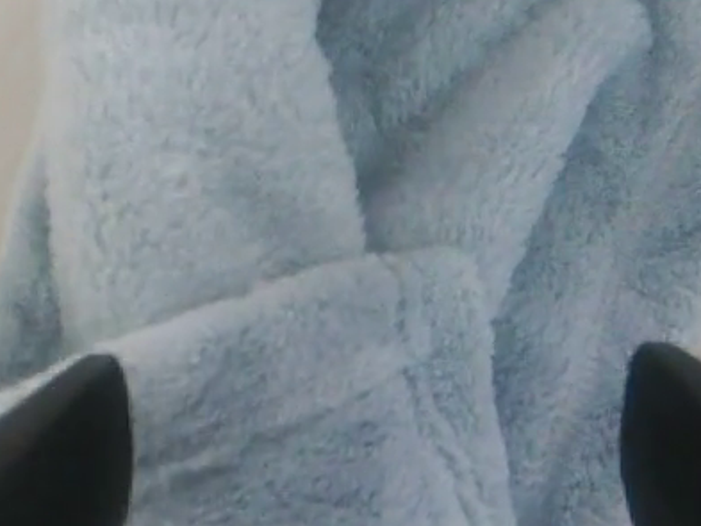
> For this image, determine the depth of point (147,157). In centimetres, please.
15.0
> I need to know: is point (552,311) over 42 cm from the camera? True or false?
false
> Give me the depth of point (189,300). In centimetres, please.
14.6
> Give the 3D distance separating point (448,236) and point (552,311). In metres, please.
0.030
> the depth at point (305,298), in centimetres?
14.9
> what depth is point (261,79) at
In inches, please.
6.1
